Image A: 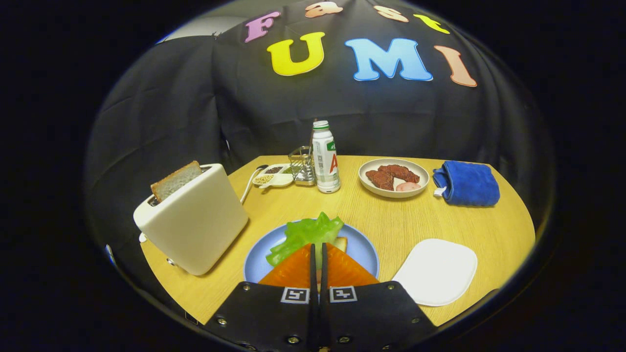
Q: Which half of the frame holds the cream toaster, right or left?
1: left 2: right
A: 1
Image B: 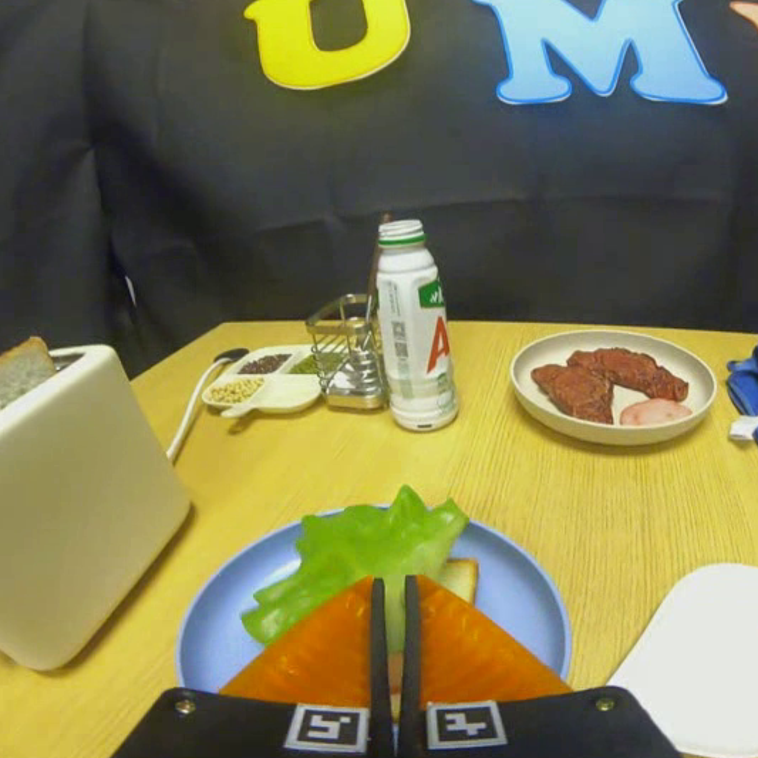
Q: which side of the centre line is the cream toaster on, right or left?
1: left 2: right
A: 1
